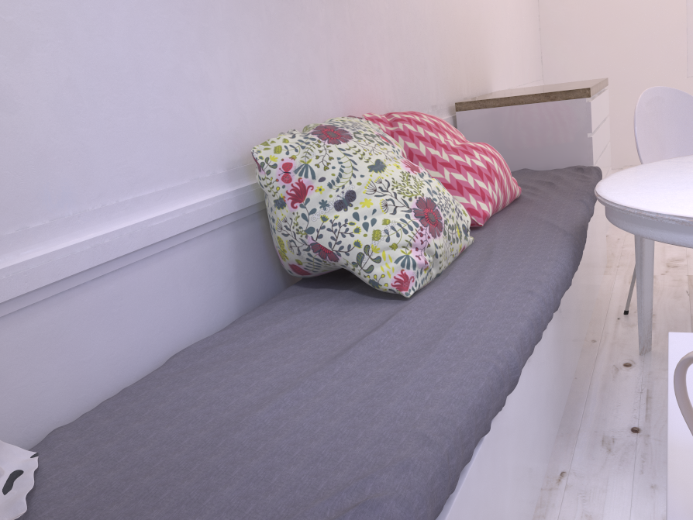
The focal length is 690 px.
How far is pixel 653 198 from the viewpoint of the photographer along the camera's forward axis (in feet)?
5.60

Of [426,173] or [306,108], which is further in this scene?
[306,108]

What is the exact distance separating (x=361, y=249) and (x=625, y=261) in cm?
214

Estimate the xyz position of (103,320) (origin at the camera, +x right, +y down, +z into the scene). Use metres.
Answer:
(-0.49, 0.12, 1.39)

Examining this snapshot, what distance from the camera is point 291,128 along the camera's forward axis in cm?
208

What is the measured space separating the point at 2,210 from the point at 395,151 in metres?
1.05

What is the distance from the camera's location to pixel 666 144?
2676 millimetres

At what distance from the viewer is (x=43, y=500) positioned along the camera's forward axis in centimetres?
98

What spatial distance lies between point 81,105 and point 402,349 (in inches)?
31.2

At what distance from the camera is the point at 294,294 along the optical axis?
1.84m

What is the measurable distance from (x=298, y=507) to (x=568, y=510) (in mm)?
922

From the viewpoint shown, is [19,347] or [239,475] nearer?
[239,475]

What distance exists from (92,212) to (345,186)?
63 cm

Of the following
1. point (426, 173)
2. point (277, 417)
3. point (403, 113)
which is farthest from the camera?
point (403, 113)

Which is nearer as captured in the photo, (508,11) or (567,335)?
(567,335)

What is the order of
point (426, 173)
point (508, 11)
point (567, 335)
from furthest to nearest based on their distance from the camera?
1. point (508, 11)
2. point (567, 335)
3. point (426, 173)

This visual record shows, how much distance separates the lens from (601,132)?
3669mm

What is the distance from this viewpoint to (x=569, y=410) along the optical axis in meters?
2.01

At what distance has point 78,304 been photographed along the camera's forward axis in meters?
1.33

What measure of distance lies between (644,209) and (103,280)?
1.22m

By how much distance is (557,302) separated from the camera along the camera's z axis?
169 cm

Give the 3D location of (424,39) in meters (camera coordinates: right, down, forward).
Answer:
(0.36, -1.03, 3.21)

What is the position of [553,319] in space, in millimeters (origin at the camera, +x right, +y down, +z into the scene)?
(563, 162, 1865)
